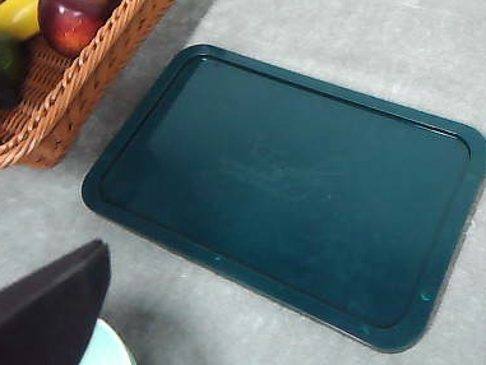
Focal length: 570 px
my fingertips and the wicker basket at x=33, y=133, less than 30 inches apart? Answer yes or no. Yes.
remaining fingertip advance to the dark green tray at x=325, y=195? [inches] Round it. Spell it out. Ten inches.
